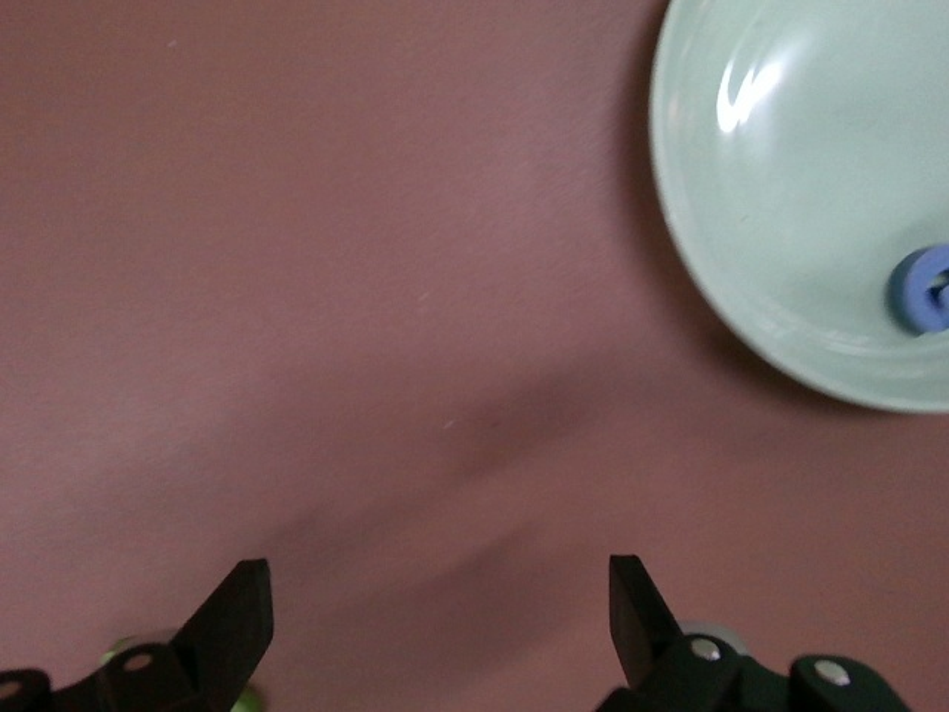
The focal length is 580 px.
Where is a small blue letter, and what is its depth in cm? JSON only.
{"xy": [926, 288], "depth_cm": 20.6}
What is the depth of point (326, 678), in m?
0.234
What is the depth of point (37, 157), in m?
0.212
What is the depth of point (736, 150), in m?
0.205
